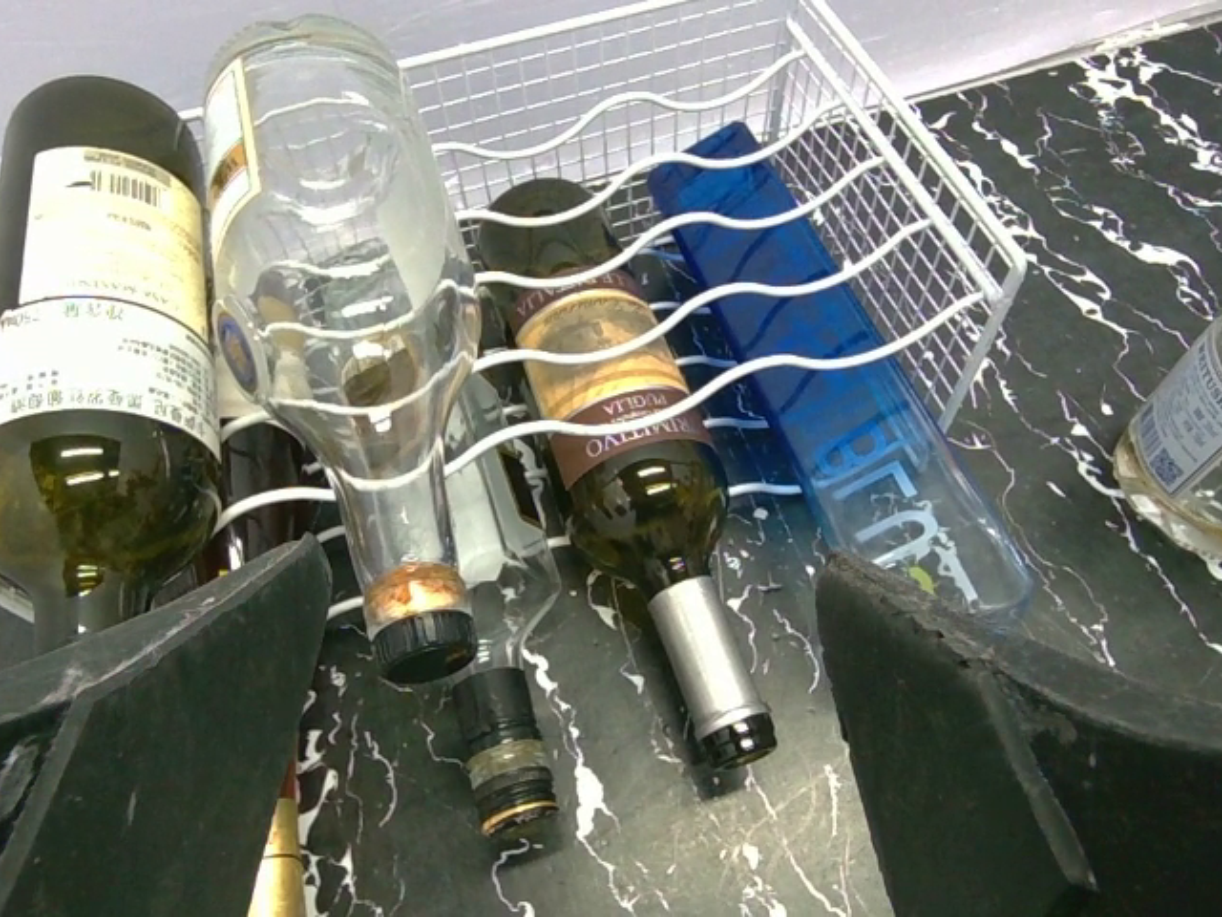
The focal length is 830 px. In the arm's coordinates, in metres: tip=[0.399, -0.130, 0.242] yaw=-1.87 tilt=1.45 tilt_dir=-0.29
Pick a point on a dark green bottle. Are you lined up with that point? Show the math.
Dark green bottle: pixel (84, 497)
Spot straight below the gripper: (605, 807)
Offset right in the picture ~ -0.148 m
Offset up in the picture ~ 0.057 m
Picture right, in the arm's axes = (cos(yaw), sin(yaw)) = (cos(-1.87), sin(-1.87)) = (-0.295, -0.956)
Picture up, in the arm's axes = (-sin(yaw), cos(yaw)) = (0.956, -0.295)
Move = offset right * picture right + offset up * picture up = -0.148 * (-0.295, -0.956) + 0.057 * (0.956, -0.295) = (0.098, 0.125) m
Target = tip + move = (0.399, -0.130) + (0.098, 0.125) = (0.497, -0.005) m
Length of the move = sqrt(0.098**2 + 0.125**2) = 0.159 m
Lined up (within 0.02 m)? 0.159 >= 0.02, so no
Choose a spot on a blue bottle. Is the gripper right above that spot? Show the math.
Blue bottle: pixel (900, 507)
Spot straight below the gripper: (605, 807)
Offset right in the picture ~ 0.122 m
Offset up in the picture ~ 0.100 m
Picture right, in the arm's axes = (cos(yaw), sin(yaw)) = (cos(-1.87), sin(-1.87)) = (-0.295, -0.956)
Picture up, in the arm's axes = (-sin(yaw), cos(yaw)) = (0.956, -0.295)
Move = offset right * picture right + offset up * picture up = 0.122 * (-0.295, -0.956) + 0.100 * (0.956, -0.295) = (0.060, -0.146) m
Target = tip + move = (0.399, -0.130) + (0.060, -0.146) = (0.459, -0.276) m
Length of the move = sqrt(0.060**2 + (-0.146)**2) = 0.158 m
Lined up (within 0.02 m)? 0.158 >= 0.02, so no
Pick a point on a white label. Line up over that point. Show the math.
White label: pixel (1192, 421)
Spot straight below the gripper: (605, 807)
Offset right in the picture ~ 0.247 m
Offset up in the picture ~ 0.134 m
Picture right, in the arm's axes = (cos(yaw), sin(yaw)) = (cos(-1.87), sin(-1.87)) = (-0.295, -0.956)
Picture up, in the arm's axes = (-sin(yaw), cos(yaw)) = (0.956, -0.295)
Move = offset right * picture right + offset up * picture up = 0.247 * (-0.295, -0.956) + 0.134 * (0.956, -0.295) = (0.055, -0.276) m
Target = tip + move = (0.399, -0.130) + (0.055, -0.276) = (0.454, -0.406) m
Length of the move = sqrt(0.055**2 + (-0.276)**2) = 0.281 m
Lined up before moving (within 0.02 m)? 0.281 >= 0.02, so no
